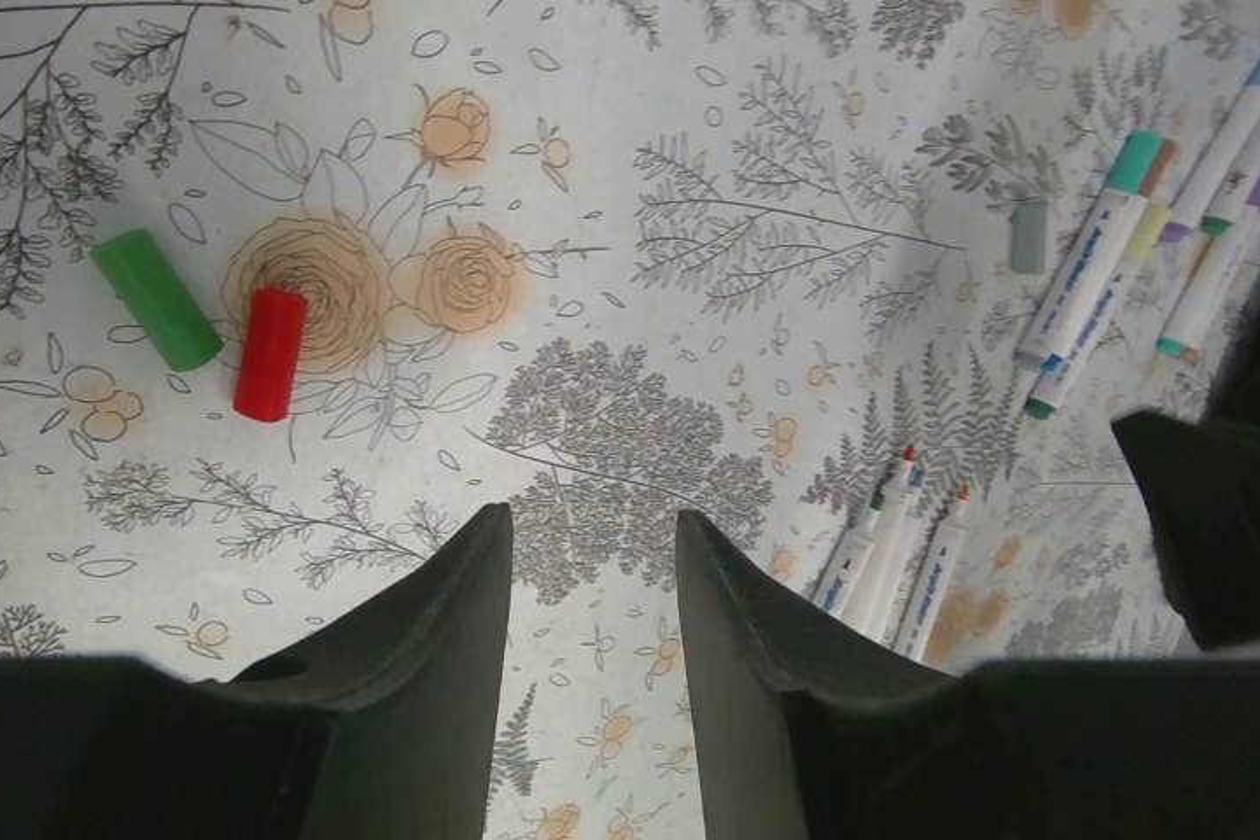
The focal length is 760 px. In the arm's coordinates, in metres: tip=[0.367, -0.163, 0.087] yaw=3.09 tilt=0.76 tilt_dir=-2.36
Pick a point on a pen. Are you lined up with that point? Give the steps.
Pen: at (1077, 287)
Going straight down, the gripper lands at: (448, 414)
Offset right in the picture ≈ 0.303 m
Offset up in the picture ≈ 0.015 m
Picture right, in the arm's axes = (cos(yaw), sin(yaw)) = (cos(3.09), sin(3.09)) = (-0.999, 0.052)
Picture up, in the arm's axes = (-sin(yaw), cos(yaw)) = (-0.052, -0.999)
Move = offset right × picture right + offset up × picture up = 0.303 × (-0.999, 0.052) + 0.015 × (-0.052, -0.999) = (-0.303, 0.001) m
New position = tip + move = (0.367, -0.163) + (-0.303, 0.001) = (0.064, -0.162) m
Length of the move = √((-0.303)² + 0.001²) = 0.303 m
Lined up (within 0.02 m)? 0.303 ≥ 0.02, so no
